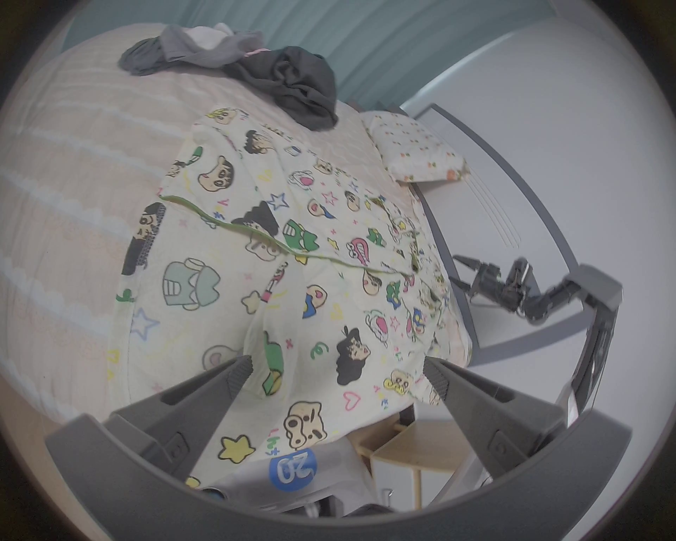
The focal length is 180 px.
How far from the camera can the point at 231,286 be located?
0.145 m

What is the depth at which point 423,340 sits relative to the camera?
29.0cm

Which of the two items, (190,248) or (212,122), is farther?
(212,122)

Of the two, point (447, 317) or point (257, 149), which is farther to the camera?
point (447, 317)

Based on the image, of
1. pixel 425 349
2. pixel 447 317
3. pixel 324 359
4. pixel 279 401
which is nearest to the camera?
pixel 279 401

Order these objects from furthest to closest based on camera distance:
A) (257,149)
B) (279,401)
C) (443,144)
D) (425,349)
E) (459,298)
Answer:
(443,144), (459,298), (425,349), (257,149), (279,401)

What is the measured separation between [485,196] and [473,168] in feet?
0.566

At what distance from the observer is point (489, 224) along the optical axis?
569mm

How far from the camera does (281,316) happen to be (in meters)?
0.162

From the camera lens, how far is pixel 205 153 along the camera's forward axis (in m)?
0.165

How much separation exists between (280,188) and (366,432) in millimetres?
947

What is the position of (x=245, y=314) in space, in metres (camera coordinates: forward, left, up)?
(0.143, 0.077, -0.037)

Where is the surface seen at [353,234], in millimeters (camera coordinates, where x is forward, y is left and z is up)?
(290, -26, 58)

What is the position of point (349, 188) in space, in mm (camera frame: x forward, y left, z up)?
(338, -24, 159)

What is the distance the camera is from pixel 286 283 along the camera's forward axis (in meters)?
0.179

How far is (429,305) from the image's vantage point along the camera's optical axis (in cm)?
35.9

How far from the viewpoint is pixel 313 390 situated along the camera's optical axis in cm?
14.9

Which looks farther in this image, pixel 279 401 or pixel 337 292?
pixel 337 292

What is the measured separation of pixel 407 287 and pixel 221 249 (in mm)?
300

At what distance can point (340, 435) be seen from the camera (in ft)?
0.473

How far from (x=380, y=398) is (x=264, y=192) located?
0.919ft

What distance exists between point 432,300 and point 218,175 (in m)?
0.419

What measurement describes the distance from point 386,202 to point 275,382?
0.404 meters
